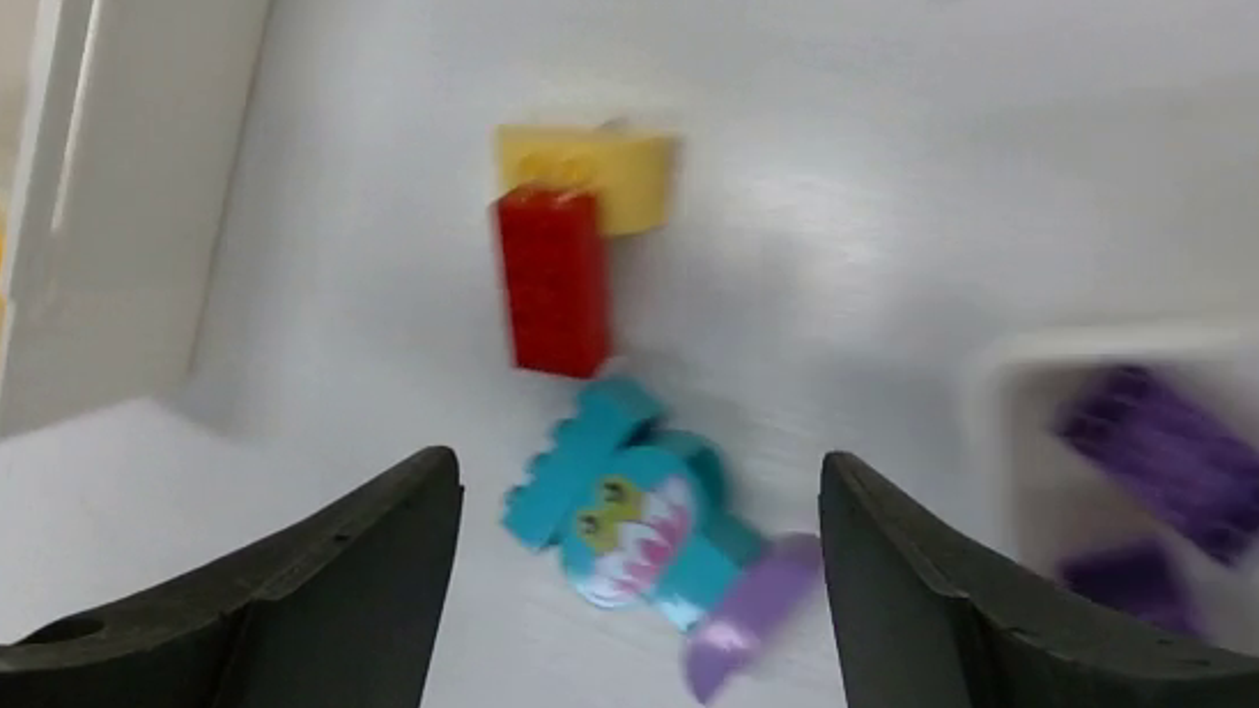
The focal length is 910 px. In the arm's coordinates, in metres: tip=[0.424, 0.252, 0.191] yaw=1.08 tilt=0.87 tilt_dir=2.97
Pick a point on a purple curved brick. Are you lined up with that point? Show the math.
Purple curved brick: at (1184, 465)
Where the gripper would land if lowered vertically: (830, 383)
Offset right in the image ~ 0.104 m
Offset up in the image ~ -0.017 m
Image right, in the arm's axes = (cos(yaw), sin(yaw)) = (cos(1.08), sin(1.08)) = (0.471, 0.882)
Image up, in the arm's axes = (-sin(yaw), cos(yaw)) = (-0.882, 0.471)
Move = offset right * image right + offset up * image up = 0.104 * (0.471, 0.882) + (-0.017) * (-0.882, 0.471) = (0.064, 0.084) m
New position = tip + move = (0.424, 0.252) + (0.064, 0.084) = (0.488, 0.336) m
Length of the move = sqrt(0.064**2 + 0.084**2) = 0.106 m
Lined up (within 0.02 m)? 0.106 >= 0.02, so no
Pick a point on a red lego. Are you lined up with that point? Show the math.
Red lego: at (554, 276)
Where the gripper would land if lowered vertically: (830, 383)
Offset right in the image ~ -0.087 m
Offset up in the image ~ 0.036 m
Image right, in the arm's axes = (cos(yaw), sin(yaw)) = (cos(1.08), sin(1.08)) = (0.471, 0.882)
Image up, in the arm's axes = (-sin(yaw), cos(yaw)) = (-0.882, 0.471)
Move = offset right * image right + offset up * image up = -0.087 * (0.471, 0.882) + 0.036 * (-0.882, 0.471) = (-0.073, -0.060) m
New position = tip + move = (0.424, 0.252) + (-0.073, -0.060) = (0.351, 0.192) m
Length of the move = sqrt((-0.073)**2 + (-0.060)**2) = 0.094 m
Lined up (within 0.02 m)? 0.094 >= 0.02, so no
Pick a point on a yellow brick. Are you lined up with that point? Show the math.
Yellow brick: at (628, 166)
Where the gripper would land if lowered vertically: (830, 383)
Offset right in the image ~ -0.065 m
Offset up in the image ~ 0.073 m
Image right, in the arm's axes = (cos(yaw), sin(yaw)) = (cos(1.08), sin(1.08)) = (0.471, 0.882)
Image up, in the arm's axes = (-sin(yaw), cos(yaw)) = (-0.882, 0.471)
Move = offset right * image right + offset up * image up = -0.065 * (0.471, 0.882) + 0.073 * (-0.882, 0.471) = (-0.095, -0.023) m
New position = tip + move = (0.424, 0.252) + (-0.095, -0.023) = (0.329, 0.229) m
Length of the move = sqrt((-0.095)**2 + (-0.023)**2) = 0.098 m
Lined up (within 0.02 m)? 0.098 >= 0.02, so no
